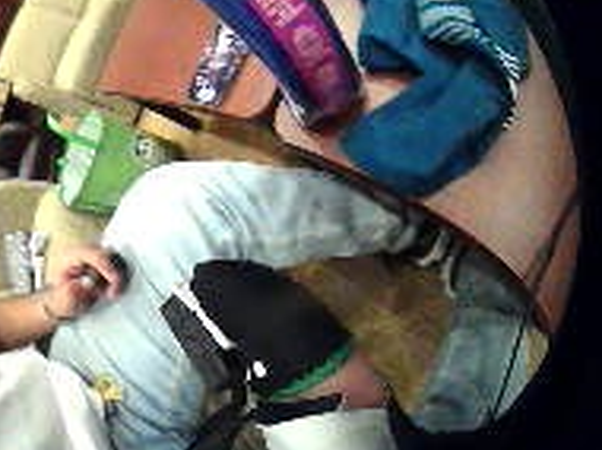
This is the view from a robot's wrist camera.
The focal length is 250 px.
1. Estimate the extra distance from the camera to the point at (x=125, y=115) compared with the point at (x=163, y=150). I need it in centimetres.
18.6 centimeters
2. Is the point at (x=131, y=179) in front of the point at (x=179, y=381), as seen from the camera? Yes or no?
no
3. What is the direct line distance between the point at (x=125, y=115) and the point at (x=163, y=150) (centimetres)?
48.9 centimeters
